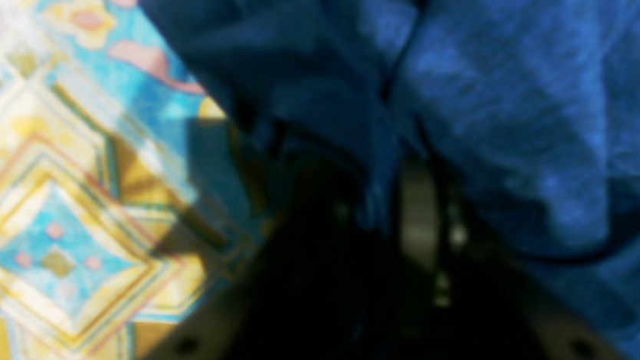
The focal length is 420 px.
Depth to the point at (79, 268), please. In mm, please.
The depth is 133 millimeters.

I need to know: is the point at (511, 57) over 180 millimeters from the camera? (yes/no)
no

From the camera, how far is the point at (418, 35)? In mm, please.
Approximately 95 millimeters.

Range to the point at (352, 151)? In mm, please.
Estimated at 100 millimeters.

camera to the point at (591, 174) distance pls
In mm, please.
I'd estimate 93 millimeters.

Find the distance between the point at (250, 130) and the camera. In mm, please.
106 millimeters, roughly.

